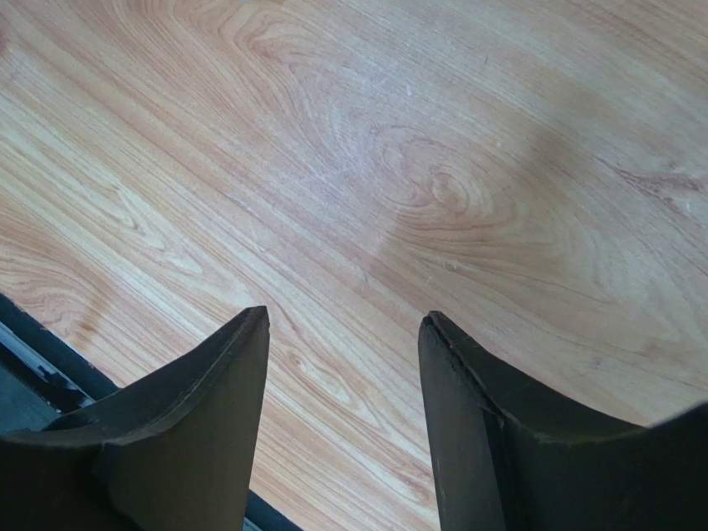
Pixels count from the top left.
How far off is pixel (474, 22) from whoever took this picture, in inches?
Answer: 6.4
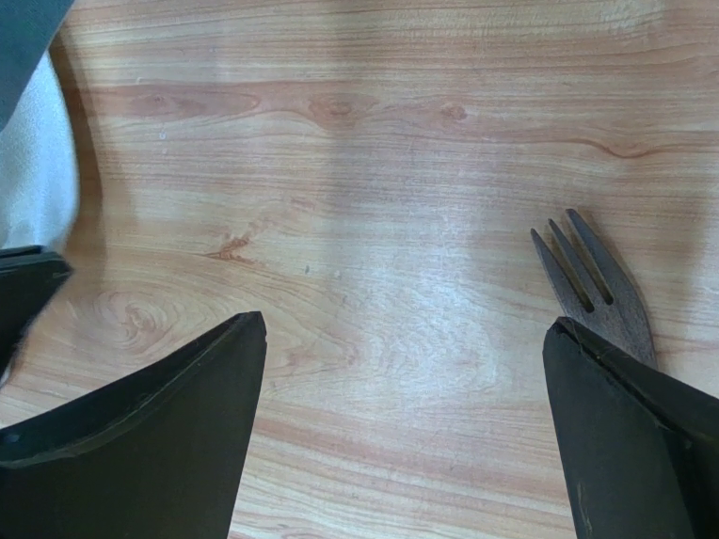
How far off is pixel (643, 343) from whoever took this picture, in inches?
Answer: 7.6
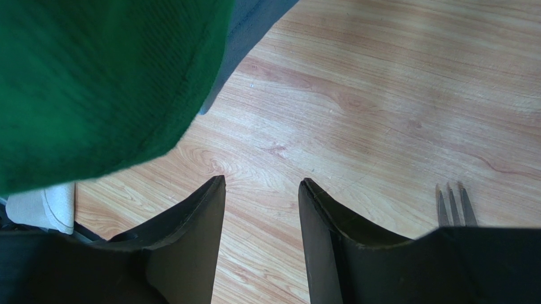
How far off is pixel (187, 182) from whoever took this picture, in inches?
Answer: 11.8
